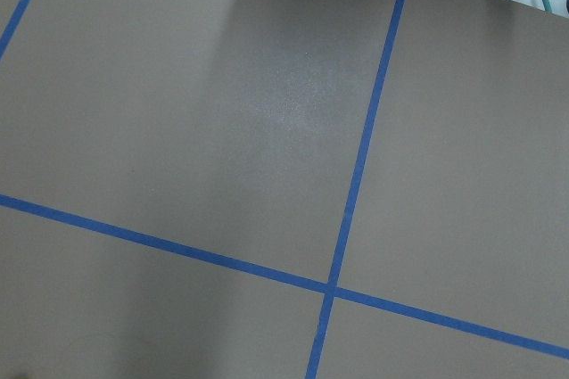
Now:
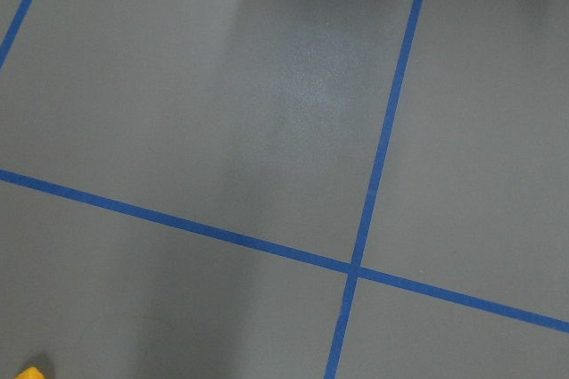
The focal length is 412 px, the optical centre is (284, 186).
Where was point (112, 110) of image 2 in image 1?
[96, 132]
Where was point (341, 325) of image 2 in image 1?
[317, 344]
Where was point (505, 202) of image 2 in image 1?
[473, 225]
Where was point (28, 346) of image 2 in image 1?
[6, 367]
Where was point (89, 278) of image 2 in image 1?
[69, 299]
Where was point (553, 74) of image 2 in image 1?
[517, 104]
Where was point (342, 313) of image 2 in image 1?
[318, 332]
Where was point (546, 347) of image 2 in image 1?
[512, 363]
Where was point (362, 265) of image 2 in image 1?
[338, 285]
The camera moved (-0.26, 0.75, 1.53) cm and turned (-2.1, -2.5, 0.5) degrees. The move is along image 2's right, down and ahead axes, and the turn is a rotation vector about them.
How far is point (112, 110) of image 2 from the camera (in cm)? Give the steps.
Match in image 1: (96, 132)
Lens distortion: small
Corrected for the turn = (96, 132) rotated by (2.1, 2.5, -0.5) degrees = (116, 119)
Disparity in y = 119 - 110 = 9 px, too small to triangulate
Depth: about 41.3 cm
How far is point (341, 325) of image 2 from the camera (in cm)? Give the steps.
Match in image 1: (317, 344)
Lens distortion: small
Corrected for the turn = (317, 344) rotated by (2.1, 2.5, -0.5) degrees = (336, 327)
Disparity in x = 336 - 341 = -5 px, too small to triangulate
Depth: about 39.2 cm
